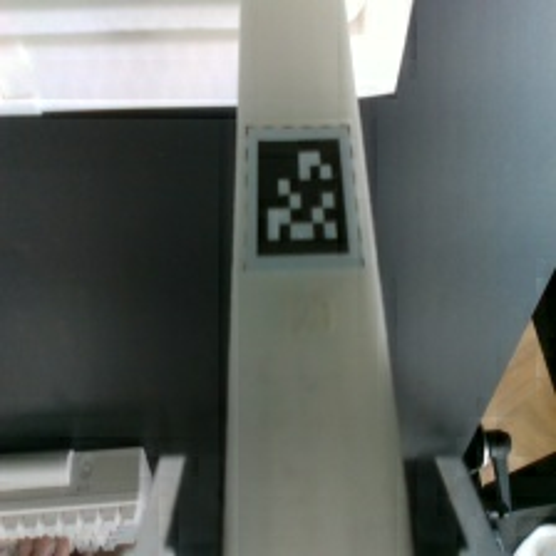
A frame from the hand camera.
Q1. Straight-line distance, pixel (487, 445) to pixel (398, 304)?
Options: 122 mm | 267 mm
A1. 267 mm

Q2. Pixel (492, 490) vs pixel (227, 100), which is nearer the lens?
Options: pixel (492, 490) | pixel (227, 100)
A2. pixel (227, 100)

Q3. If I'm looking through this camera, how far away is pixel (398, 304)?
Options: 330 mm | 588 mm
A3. 330 mm

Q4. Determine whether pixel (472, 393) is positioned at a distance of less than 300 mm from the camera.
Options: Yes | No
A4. No

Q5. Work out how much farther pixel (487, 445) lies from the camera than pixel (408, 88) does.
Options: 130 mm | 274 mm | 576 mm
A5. 274 mm

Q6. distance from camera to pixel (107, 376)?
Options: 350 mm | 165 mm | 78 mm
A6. 350 mm

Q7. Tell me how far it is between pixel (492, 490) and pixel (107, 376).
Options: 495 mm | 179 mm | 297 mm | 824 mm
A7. 495 mm

